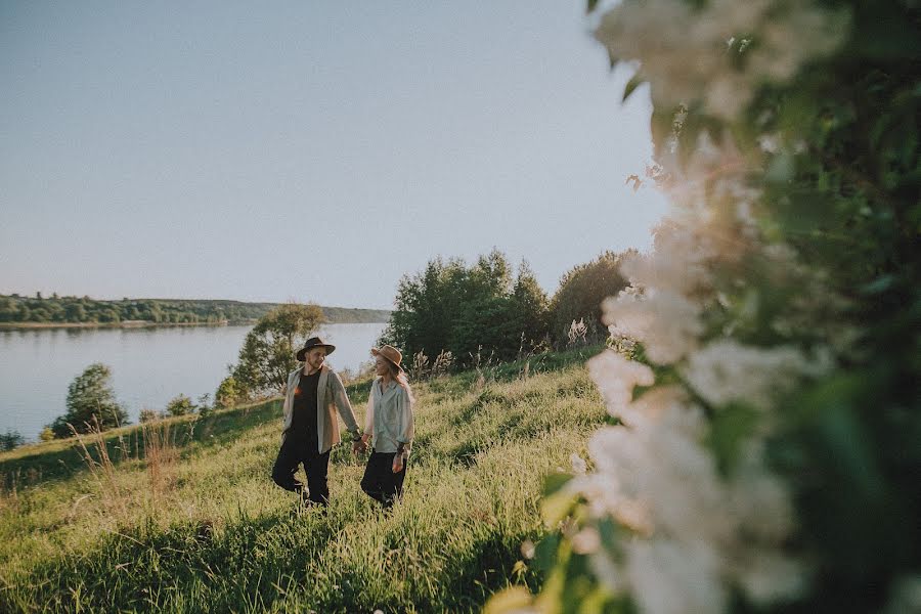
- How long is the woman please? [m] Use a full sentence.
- The estimated length of the woman is 1.62 m.
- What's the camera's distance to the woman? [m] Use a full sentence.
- The woman lies at roughly 5.00 m from the camera.
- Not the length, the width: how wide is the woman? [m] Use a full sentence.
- Side to side, the width of the woman is about 0.48 m.
